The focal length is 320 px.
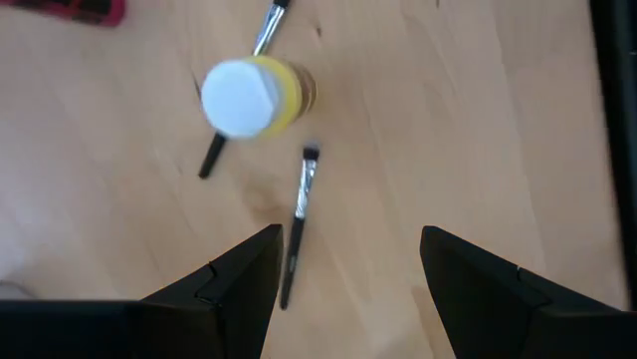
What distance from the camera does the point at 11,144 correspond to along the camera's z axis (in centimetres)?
23.8

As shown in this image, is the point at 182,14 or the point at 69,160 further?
the point at 69,160

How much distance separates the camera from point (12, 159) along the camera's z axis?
24.2cm

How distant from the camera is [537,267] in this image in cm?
22.6

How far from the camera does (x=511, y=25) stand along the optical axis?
183 millimetres

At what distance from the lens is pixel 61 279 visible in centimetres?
27.2

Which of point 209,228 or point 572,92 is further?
point 209,228

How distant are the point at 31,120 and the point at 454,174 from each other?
0.300 m

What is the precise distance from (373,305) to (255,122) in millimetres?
189

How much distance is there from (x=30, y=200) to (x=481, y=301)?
32.0 centimetres

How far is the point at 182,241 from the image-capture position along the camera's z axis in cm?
24.8

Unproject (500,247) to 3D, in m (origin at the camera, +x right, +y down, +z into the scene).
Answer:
(0.125, 0.045, 0.224)

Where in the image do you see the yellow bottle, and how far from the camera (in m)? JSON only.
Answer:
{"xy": [246, 94], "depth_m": 0.110}

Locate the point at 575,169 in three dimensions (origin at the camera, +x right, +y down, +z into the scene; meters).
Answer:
(0.162, -0.009, 0.204)

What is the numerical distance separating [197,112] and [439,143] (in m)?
0.161

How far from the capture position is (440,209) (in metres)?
0.220

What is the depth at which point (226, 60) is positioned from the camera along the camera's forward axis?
0.204 meters

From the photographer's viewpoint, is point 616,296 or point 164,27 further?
point 616,296
